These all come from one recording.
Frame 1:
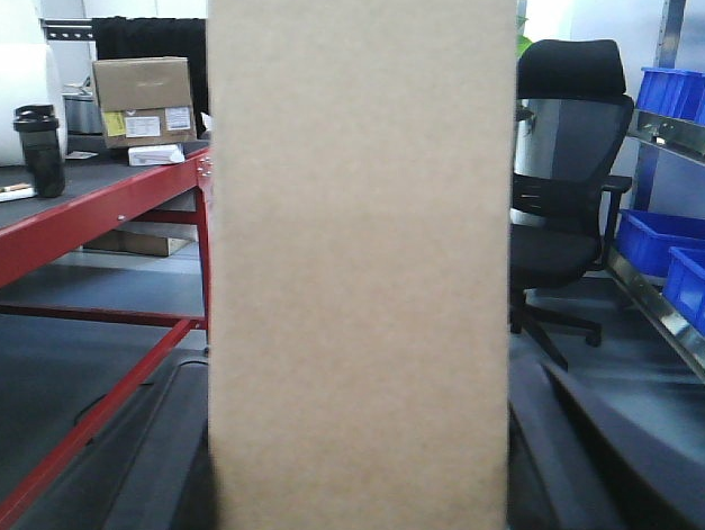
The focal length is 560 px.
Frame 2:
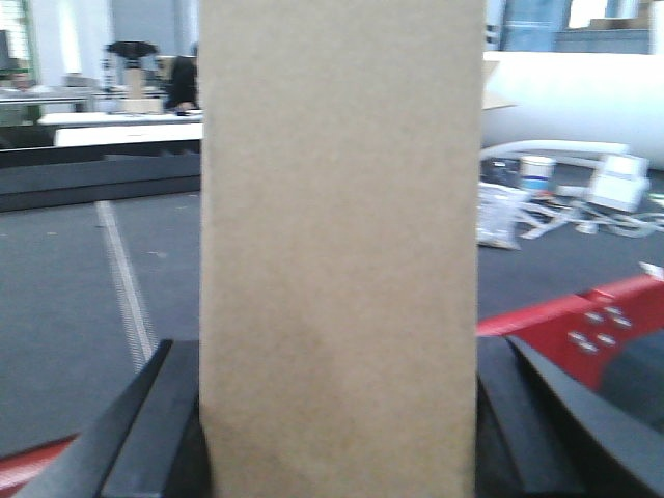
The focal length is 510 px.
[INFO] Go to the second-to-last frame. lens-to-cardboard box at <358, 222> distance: 8.3 cm
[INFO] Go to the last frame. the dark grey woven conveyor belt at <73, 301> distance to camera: 76.3 cm
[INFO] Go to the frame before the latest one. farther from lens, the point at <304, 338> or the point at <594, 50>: The point at <594, 50>
